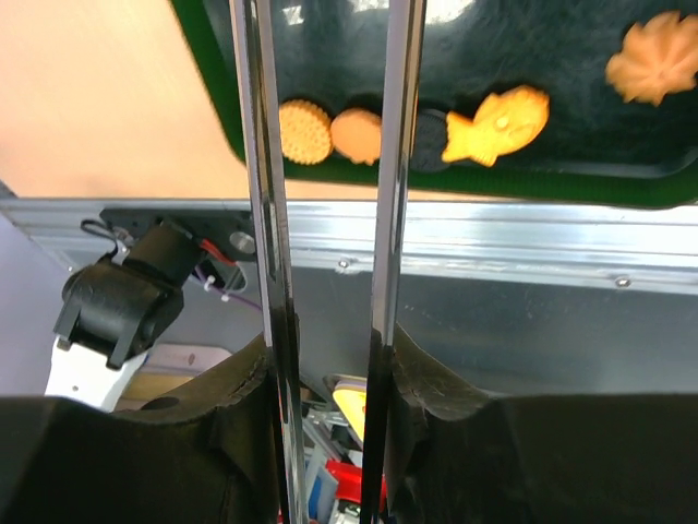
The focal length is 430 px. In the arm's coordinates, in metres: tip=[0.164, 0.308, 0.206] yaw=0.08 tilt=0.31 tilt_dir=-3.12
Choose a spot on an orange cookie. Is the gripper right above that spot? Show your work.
Orange cookie: at (307, 142)
Where the gripper would land: (432, 83)
Offset right in the picture ≈ -0.082 m
Offset up in the picture ≈ -0.051 m
Picture right, in the arm's axes = (cos(yaw), sin(yaw)) = (cos(0.08), sin(0.08)) = (0.997, 0.080)
Picture up, in the arm's axes = (-sin(yaw), cos(yaw)) = (-0.080, 0.997)
Move = offset right · picture right + offset up · picture up = -0.082 · (0.997, 0.080) + (-0.051) · (-0.080, 0.997) = (-0.078, -0.057) m
New position = tip + move = (0.164, 0.308) + (-0.078, -0.057) = (0.086, 0.251) m
Length of the move = √((-0.078)² + (-0.057)²) = 0.097 m
Lined up (within 0.02 m)? 0.097 ≥ 0.02, so no
